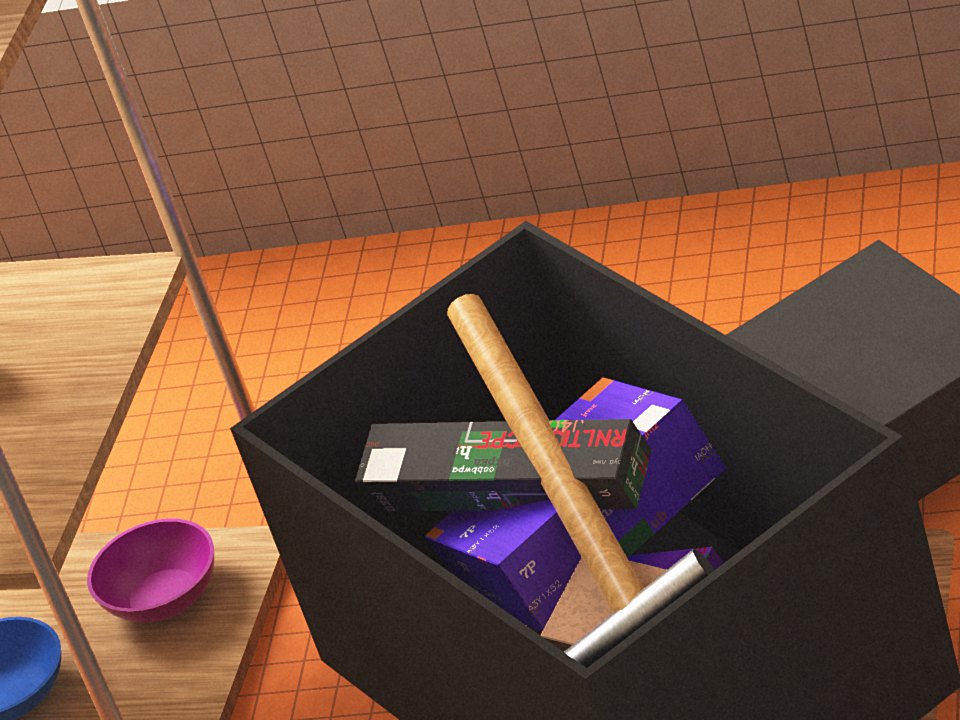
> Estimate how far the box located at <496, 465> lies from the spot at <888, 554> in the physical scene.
~0.27 metres
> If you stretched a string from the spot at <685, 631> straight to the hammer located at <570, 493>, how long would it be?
~0.17 metres
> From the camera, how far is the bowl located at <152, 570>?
~2.64 metres
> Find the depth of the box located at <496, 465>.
~2.36 metres
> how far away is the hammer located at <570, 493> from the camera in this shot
~2.32 metres
